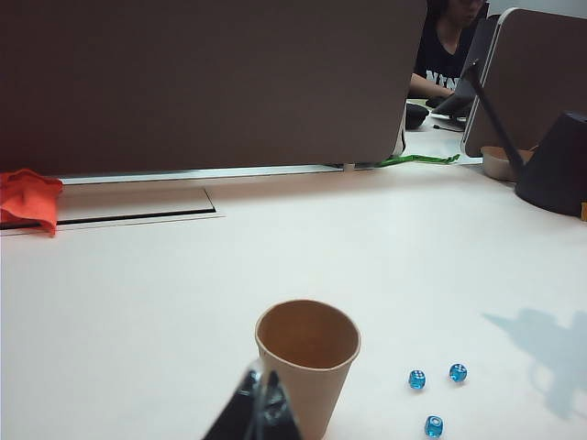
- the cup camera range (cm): 34.5
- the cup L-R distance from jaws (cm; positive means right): 1.3
